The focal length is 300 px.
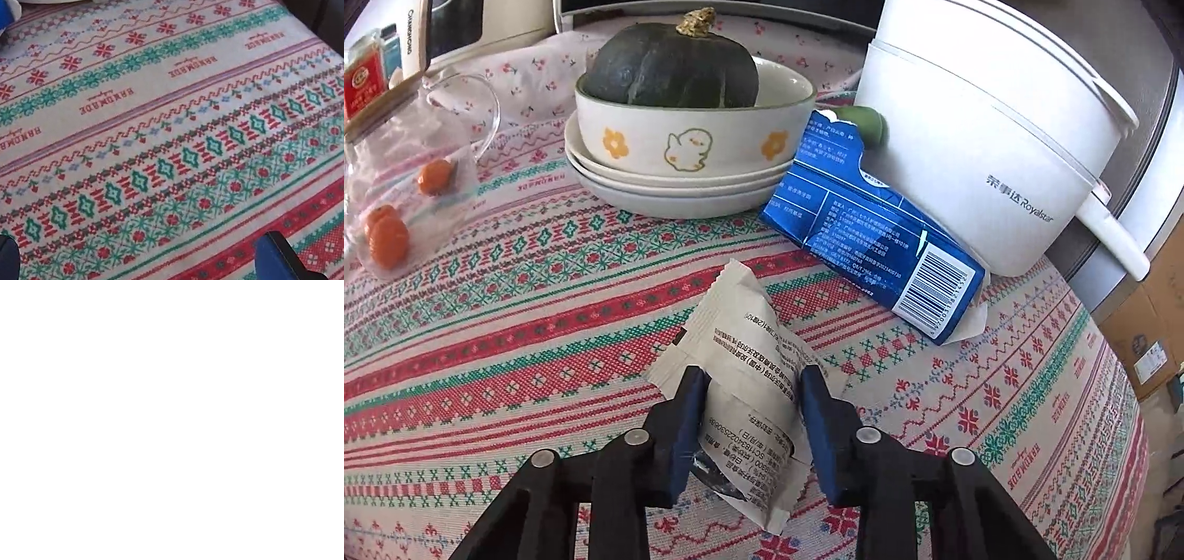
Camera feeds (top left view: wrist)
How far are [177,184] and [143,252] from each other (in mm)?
46

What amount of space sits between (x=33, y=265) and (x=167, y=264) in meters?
0.08

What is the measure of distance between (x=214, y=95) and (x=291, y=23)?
0.12m

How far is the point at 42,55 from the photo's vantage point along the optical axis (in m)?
0.27

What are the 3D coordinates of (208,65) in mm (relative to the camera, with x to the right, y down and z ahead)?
(28, -57, 263)

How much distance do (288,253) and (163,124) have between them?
0.488ft

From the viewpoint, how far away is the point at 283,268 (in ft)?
0.31

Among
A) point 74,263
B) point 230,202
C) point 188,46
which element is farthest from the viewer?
point 188,46

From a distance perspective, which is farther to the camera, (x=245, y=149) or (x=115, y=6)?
(x=115, y=6)

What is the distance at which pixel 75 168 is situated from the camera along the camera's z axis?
0.22 m

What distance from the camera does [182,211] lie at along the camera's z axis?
20.3 centimetres

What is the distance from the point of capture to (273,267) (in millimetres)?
101

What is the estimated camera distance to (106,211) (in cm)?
20.2

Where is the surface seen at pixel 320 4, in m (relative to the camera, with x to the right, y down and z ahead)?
(0.201, -0.177, 0.414)

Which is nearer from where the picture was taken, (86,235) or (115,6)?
(86,235)

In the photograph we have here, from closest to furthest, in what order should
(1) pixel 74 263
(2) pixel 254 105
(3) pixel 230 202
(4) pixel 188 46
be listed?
(1) pixel 74 263 → (3) pixel 230 202 → (2) pixel 254 105 → (4) pixel 188 46

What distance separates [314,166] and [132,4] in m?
0.21

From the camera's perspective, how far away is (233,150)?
0.736ft

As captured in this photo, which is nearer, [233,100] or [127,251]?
[127,251]

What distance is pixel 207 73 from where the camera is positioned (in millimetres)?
258

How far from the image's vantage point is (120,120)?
235 millimetres

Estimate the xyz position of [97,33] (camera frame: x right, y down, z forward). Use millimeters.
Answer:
(-62, -89, 281)

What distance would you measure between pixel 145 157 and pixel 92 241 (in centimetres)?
6.3
